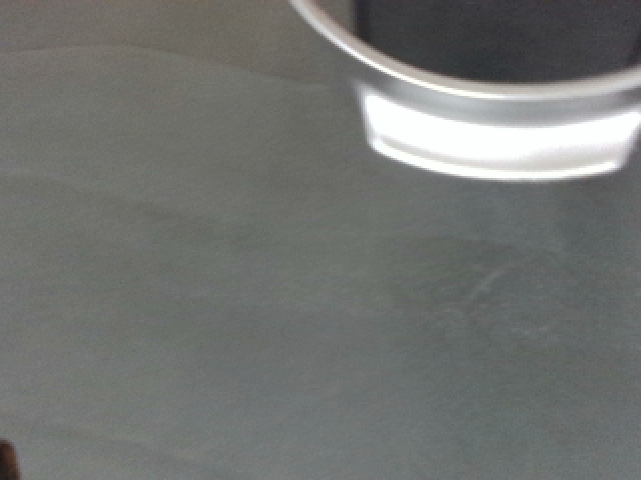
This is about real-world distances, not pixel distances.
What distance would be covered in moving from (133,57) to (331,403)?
30.8cm

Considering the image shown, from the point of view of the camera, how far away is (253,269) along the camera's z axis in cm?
36.6

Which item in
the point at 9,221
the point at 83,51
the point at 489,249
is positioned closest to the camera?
the point at 489,249

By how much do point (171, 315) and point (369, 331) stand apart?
0.115 meters

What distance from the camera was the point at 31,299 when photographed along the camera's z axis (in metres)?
0.362

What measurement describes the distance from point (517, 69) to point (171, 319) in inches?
8.88

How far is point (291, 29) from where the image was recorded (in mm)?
480

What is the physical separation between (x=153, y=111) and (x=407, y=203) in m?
0.196

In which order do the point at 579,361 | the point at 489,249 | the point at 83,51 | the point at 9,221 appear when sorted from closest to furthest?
1. the point at 579,361
2. the point at 489,249
3. the point at 9,221
4. the point at 83,51

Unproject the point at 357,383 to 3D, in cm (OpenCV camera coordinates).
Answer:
(1.4, 7.4, 31.7)

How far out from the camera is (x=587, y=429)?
29.2 cm

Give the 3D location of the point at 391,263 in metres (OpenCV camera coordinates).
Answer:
(0.035, 0.014, 0.350)

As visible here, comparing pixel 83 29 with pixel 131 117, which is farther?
pixel 83 29

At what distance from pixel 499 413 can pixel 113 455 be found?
0.194 metres

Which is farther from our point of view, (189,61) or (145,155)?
(189,61)

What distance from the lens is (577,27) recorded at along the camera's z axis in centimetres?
24.0

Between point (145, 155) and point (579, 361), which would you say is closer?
point (579, 361)

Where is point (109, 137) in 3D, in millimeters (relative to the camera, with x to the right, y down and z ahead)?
(-152, -71, 425)

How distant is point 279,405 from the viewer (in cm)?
31.8

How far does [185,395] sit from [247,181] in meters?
0.145

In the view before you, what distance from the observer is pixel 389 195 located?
0.378m

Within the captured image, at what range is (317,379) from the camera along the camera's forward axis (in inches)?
12.68

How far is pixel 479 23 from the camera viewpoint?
247 mm
